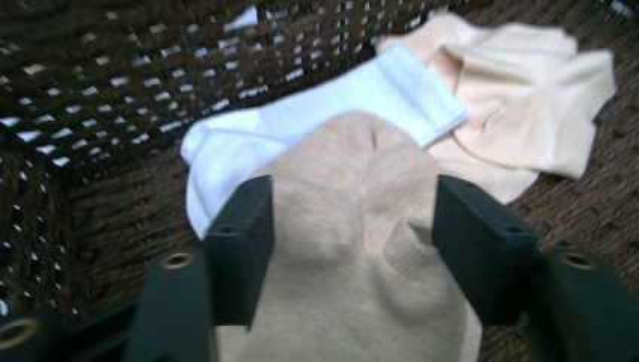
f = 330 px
**Question:** Which is farther from the spot the photo was taken from, the tan knitted sock at (354, 249) or the pale peach sock at (520, 97)?
**Answer:** the pale peach sock

**Question:** How much deeper does point (341, 56) sit in the image than point (386, 130)?
**Answer:** 0.083 meters

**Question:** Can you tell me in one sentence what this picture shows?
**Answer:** A black gripper is reaching toward a tan piece of fabric, with a white sock-like item and a pale peach one beside it in a dark brown woven basket.

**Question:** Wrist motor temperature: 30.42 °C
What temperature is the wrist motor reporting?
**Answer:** 30.42 °C

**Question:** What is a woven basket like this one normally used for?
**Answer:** It is normally used for holding or storing household items such as laundry.

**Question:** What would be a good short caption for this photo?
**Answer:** Gripper reaching into a laundry basket

**Question:** Straight-line distance, the tan knitted sock at (354, 249) to point (8, 80)?
**Answer:** 0.159 meters

**Question:** Tell me which of point (353, 97) and point (8, 80) is more distant from the lens.
**Answer:** point (353, 97)

